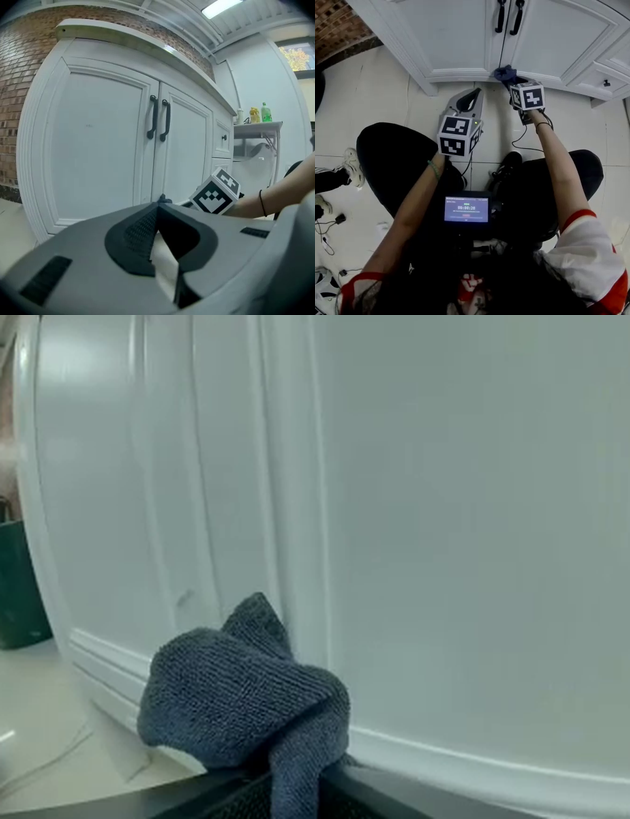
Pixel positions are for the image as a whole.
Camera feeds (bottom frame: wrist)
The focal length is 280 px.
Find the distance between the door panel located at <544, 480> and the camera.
The door panel located at <544, 480> sits about 5.4 centimeters away.
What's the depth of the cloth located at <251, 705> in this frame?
Somewhere near 8.0 centimeters.
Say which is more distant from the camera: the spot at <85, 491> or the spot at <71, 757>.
The spot at <71, 757> is more distant.
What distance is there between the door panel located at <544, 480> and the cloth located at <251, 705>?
Somewhere around 9.8 centimeters.
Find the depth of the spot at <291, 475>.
I'd estimate 8.2 centimeters.
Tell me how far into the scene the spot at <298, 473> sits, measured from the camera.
The camera is 8.1 centimeters from the spot at <298, 473>.
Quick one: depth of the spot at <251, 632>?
9.9 centimeters from the camera.
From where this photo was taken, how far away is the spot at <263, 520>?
I'd say 8.9 centimeters.
